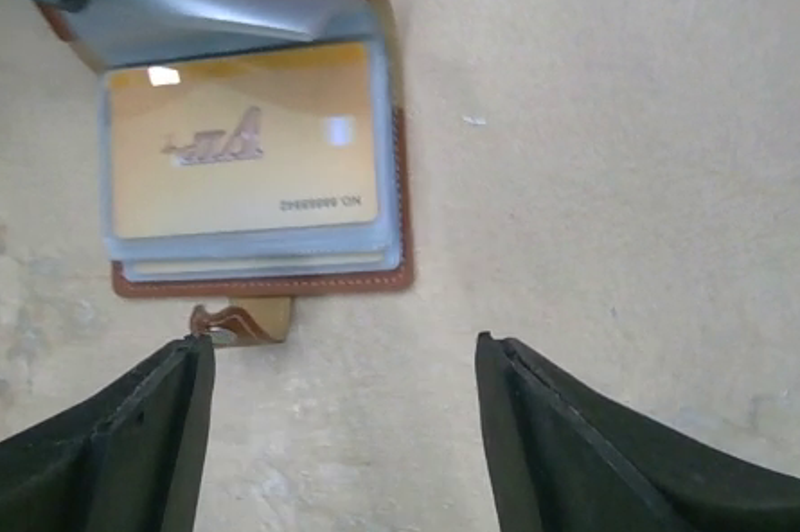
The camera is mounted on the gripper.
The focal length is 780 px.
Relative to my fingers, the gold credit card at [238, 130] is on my left.
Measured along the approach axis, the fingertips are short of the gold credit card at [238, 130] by 0.106 meters.
